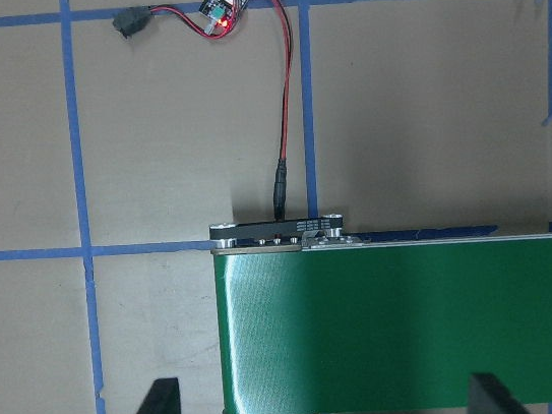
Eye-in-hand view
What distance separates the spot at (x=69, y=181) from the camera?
Approx. 19.4 inches
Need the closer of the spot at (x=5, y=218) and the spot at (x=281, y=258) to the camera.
The spot at (x=281, y=258)
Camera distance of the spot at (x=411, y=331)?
Approx. 16.3 inches
